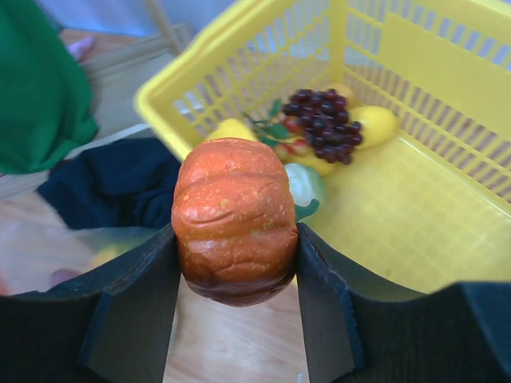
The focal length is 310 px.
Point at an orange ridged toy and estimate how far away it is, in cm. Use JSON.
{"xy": [233, 216], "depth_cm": 11.1}
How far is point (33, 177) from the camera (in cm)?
59.1
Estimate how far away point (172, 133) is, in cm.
29.8
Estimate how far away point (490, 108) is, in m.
0.349
